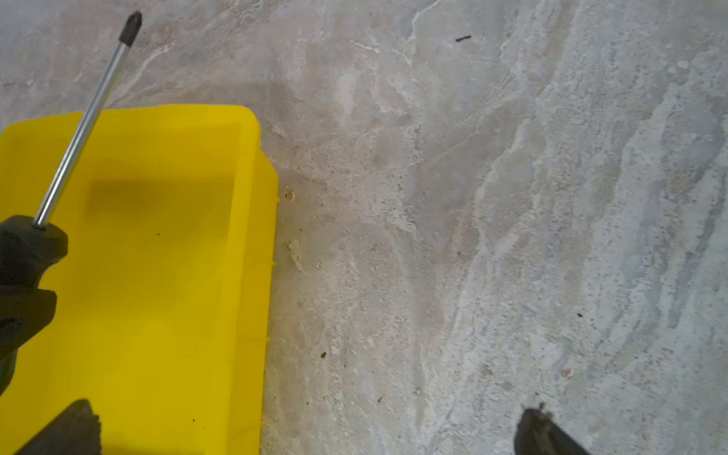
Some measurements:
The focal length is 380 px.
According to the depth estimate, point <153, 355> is 25.1 centimetres from the camera.
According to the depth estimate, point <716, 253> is 24.1 centimetres from the camera.
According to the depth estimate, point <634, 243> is 24.6 centimetres from the camera.
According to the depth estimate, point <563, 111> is 26.8 centimetres from the camera.
